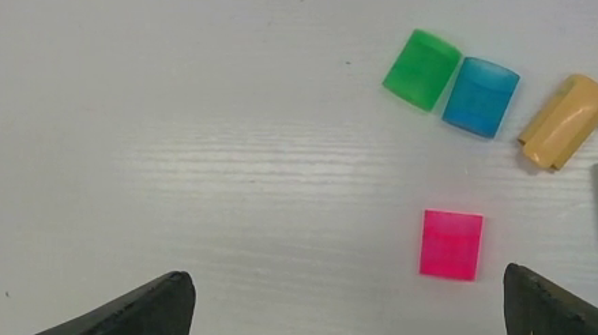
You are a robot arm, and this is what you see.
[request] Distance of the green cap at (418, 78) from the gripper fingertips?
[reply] 131mm
